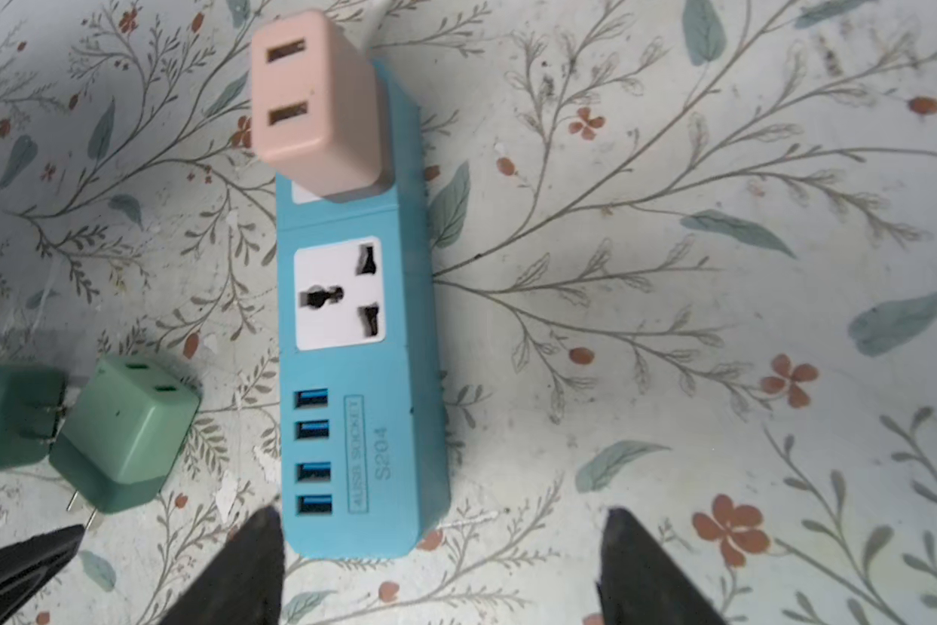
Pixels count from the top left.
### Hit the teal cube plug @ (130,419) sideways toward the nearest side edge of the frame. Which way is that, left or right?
Left.

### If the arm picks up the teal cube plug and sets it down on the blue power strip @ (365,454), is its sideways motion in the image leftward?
No.

